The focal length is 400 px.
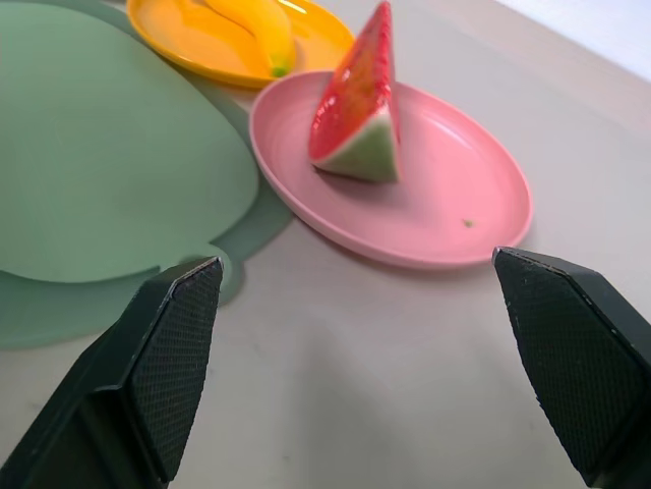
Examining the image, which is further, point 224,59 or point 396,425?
point 224,59

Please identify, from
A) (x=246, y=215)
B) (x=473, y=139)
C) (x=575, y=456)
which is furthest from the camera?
(x=473, y=139)

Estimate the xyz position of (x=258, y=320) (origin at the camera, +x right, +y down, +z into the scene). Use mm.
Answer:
(-28, 36, 187)

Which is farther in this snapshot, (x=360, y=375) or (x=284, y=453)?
(x=360, y=375)

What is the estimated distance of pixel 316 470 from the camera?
5.90 inches

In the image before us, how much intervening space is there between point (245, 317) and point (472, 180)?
0.655 feet

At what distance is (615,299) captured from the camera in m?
0.069

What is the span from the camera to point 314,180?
252mm

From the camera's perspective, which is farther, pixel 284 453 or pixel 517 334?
pixel 284 453

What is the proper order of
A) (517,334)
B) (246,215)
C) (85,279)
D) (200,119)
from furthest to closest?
(200,119), (246,215), (85,279), (517,334)

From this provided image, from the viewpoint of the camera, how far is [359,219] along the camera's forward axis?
24.1 cm

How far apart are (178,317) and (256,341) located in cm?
11.1

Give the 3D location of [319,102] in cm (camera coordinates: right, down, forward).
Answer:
(0.0, -10.6, 30.3)

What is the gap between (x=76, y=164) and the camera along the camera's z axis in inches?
8.72

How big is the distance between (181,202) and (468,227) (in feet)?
0.578

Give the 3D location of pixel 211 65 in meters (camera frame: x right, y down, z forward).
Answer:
(-0.087, -0.140, 0.317)

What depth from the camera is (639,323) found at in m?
0.064

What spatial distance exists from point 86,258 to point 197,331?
13.1cm

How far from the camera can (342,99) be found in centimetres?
24.8

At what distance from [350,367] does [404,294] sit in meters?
0.054

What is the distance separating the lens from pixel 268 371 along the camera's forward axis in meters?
0.172

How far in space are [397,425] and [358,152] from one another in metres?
0.137

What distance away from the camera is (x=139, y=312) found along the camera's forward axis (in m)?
0.068
